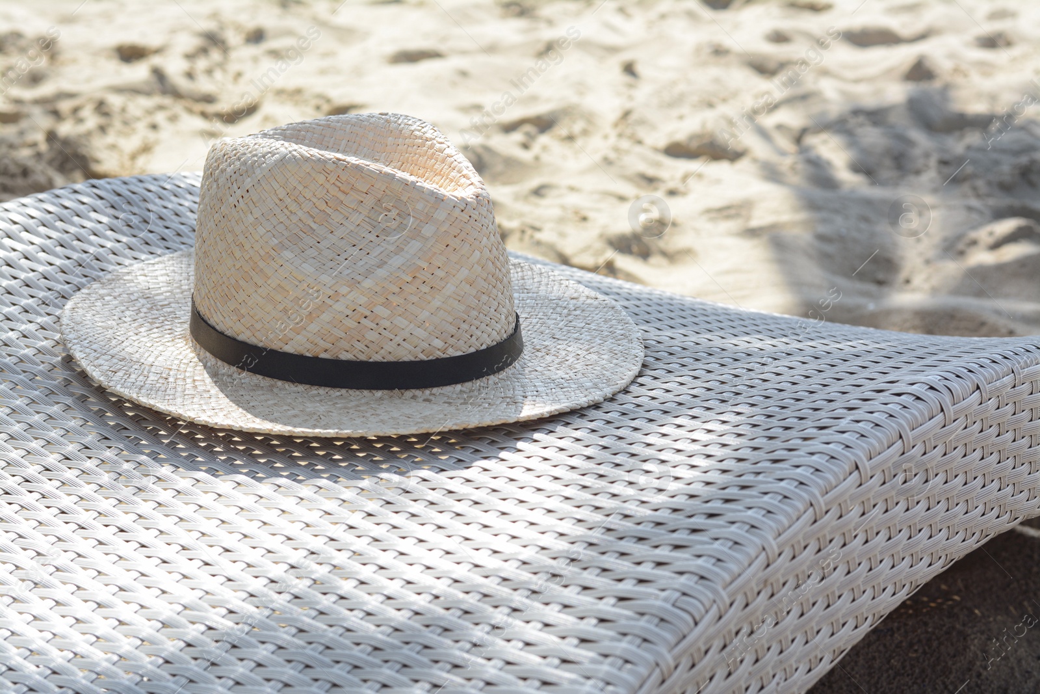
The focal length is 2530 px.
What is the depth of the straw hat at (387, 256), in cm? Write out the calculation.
Edge pixels: (61, 332), (639, 332)
Actual size ~ 31.8 cm
Apparent size = 639 - 61 = 578 px
Distance = focal length * actual size / apparent size = 2530 * 31.8 / 578 = 139.2 cm
